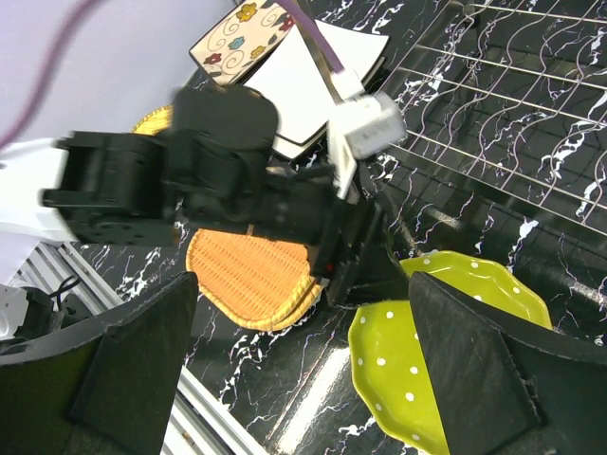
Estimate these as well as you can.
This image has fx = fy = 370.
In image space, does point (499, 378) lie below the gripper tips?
Yes
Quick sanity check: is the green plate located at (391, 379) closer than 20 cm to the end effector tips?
No
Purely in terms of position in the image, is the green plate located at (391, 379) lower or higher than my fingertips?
Lower
